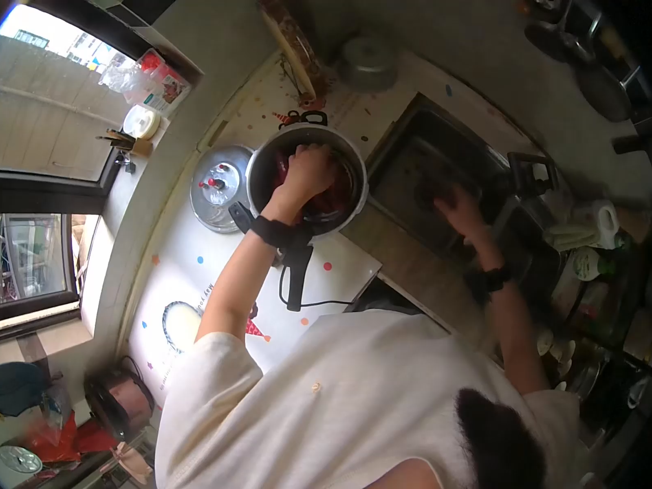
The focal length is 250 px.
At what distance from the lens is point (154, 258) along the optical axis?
26.45 inches

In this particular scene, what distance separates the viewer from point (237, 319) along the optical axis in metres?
0.320

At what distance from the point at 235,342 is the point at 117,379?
0.943 meters

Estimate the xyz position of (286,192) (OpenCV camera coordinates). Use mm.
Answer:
(-59, -79, 371)

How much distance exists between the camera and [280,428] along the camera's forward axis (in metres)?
0.161

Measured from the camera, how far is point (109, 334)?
24.74 inches

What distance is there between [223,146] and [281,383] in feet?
2.141

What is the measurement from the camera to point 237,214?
0.596 m

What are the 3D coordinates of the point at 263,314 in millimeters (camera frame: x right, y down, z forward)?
(-164, 186, 633)

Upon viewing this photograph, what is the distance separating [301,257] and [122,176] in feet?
1.774

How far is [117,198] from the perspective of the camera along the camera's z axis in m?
0.494

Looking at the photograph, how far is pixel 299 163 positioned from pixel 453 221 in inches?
11.75

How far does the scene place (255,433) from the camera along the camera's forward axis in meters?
0.153

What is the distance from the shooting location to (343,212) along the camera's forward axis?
21.73 inches

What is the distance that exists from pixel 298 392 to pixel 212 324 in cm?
16.3

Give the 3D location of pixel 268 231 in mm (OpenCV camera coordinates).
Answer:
(-124, -29, 537)

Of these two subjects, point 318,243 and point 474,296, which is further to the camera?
point 318,243

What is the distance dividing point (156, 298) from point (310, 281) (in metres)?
0.544

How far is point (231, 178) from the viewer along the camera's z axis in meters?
0.594

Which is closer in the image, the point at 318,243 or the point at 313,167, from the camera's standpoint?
the point at 313,167
